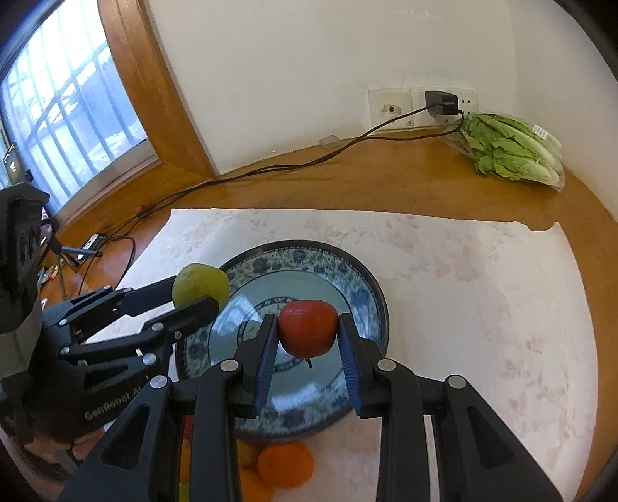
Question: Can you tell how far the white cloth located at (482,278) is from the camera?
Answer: 17.2 centimeters

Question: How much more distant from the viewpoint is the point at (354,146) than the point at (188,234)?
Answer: 8.1 centimeters

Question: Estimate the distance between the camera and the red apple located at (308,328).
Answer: 10.9 centimeters

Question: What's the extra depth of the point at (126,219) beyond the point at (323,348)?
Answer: 34.3 centimeters

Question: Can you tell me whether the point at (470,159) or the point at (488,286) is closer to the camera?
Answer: The point at (488,286)

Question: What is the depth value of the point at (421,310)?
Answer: 17.4 centimeters

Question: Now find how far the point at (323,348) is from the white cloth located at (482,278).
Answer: 16.1 centimeters

